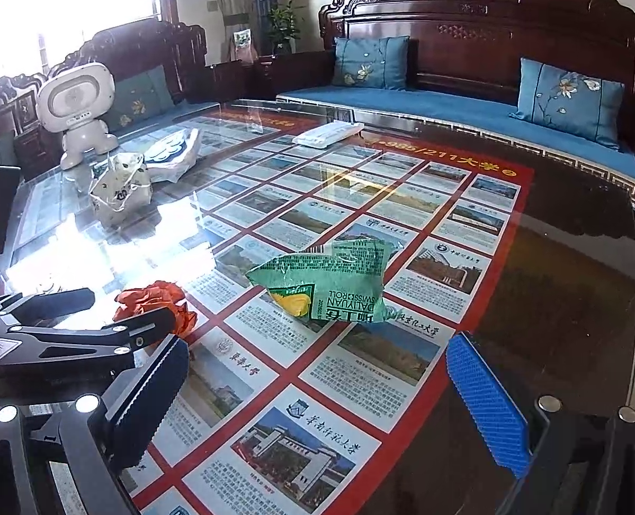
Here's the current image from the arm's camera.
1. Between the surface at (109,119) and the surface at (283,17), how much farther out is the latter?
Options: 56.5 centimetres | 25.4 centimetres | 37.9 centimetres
25.4 centimetres
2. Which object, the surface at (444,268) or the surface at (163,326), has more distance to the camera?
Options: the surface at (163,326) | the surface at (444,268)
the surface at (444,268)
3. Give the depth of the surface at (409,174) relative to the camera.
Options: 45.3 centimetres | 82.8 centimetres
45.3 centimetres
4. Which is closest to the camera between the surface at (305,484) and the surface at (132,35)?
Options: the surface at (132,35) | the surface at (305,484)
the surface at (305,484)
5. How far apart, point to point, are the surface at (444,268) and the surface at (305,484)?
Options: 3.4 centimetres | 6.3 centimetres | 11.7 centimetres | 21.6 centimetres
21.6 centimetres
